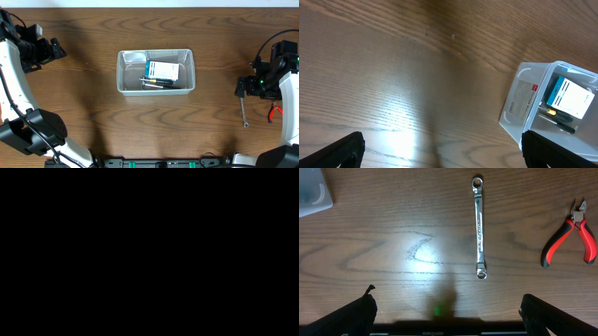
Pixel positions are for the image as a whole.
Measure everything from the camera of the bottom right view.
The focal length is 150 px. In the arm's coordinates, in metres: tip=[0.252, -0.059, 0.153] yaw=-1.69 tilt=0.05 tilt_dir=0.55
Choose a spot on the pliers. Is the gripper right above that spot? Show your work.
Pliers: pixel (588, 243)
Going straight down, the gripper lands at: (451, 233)
Gap right in the picture: about 0.211 m
Gap up in the picture: about -0.005 m
Picture right, in the arm's axes = (cos(yaw), sin(yaw)) = (cos(-1.69), sin(-1.69)) = (-0.119, -0.993)
Picture up, in the arm's axes = (-sin(yaw), cos(yaw)) = (0.993, -0.119)
Move = gap right * picture right + gap up * picture up = 0.211 * (-0.119, -0.993) + (-0.005) * (0.993, -0.119) = (-0.030, -0.209) m
New position = tip + move = (0.252, -0.059) + (-0.030, -0.209) = (0.222, -0.268) m
Length of the move = sqrt((-0.030)^2 + (-0.209)^2) = 0.211 m
Lined up (within 0.02 m)? 0.211 >= 0.02, so no
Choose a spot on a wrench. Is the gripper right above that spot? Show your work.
Wrench: pixel (478, 226)
Going straight down, the gripper lands at: (451, 233)
Gap right in the picture: about 0.042 m
Gap up in the picture: about 0.015 m
Picture right, in the arm's axes = (cos(yaw), sin(yaw)) = (cos(-1.69), sin(-1.69)) = (-0.119, -0.993)
Picture up, in the arm's axes = (-sin(yaw), cos(yaw)) = (0.993, -0.119)
Move = gap right * picture right + gap up * picture up = 0.042 * (-0.119, -0.993) + 0.015 * (0.993, -0.119) = (0.010, -0.043) m
New position = tip + move = (0.252, -0.059) + (0.010, -0.043) = (0.262, -0.102) m
Length of the move = sqrt(0.010^2 + (-0.043)^2) = 0.044 m
Lined up (within 0.02 m)? 0.044 >= 0.02, so no
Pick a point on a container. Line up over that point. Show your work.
Container: pixel (313, 196)
Going straight down, the gripper lands at: (451, 233)
Gap right in the picture: about -0.210 m
Gap up in the picture: about 0.058 m
Picture right, in the arm's axes = (cos(yaw), sin(yaw)) = (cos(-1.69), sin(-1.69)) = (-0.119, -0.993)
Picture up, in the arm's axes = (-sin(yaw), cos(yaw)) = (0.993, -0.119)
Move = gap right * picture right + gap up * picture up = -0.210 * (-0.119, -0.993) + 0.058 * (0.993, -0.119) = (0.083, 0.202) m
New position = tip + move = (0.252, -0.059) + (0.083, 0.202) = (0.335, 0.143) m
Length of the move = sqrt(0.083^2 + 0.202^2) = 0.218 m
Lined up before moving (within 0.02 m)? 0.218 >= 0.02, so no
